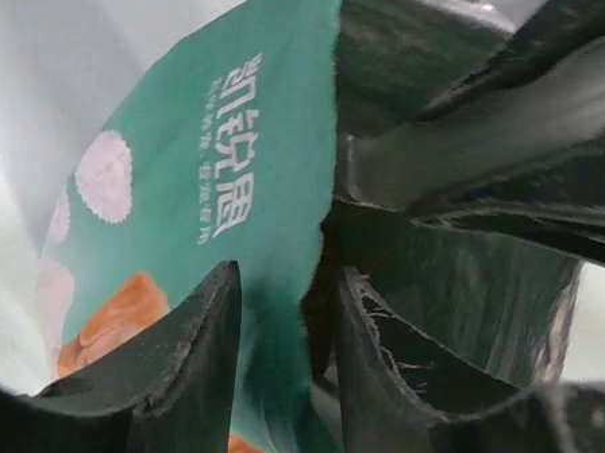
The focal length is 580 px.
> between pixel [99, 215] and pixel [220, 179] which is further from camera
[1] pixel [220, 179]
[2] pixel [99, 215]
2
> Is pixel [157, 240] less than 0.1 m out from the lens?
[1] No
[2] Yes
1
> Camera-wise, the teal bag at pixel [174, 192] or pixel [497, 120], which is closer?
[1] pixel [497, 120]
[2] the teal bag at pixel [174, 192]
1
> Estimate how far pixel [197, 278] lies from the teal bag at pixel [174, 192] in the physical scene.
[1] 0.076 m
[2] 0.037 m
2
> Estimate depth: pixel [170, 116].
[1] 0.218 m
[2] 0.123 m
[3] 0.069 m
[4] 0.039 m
1
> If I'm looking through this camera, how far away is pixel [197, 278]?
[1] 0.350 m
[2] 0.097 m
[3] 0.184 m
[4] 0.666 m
3
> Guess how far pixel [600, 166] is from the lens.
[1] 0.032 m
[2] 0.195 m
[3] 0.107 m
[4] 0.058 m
3
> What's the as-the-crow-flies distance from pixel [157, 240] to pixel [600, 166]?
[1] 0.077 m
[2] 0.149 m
2
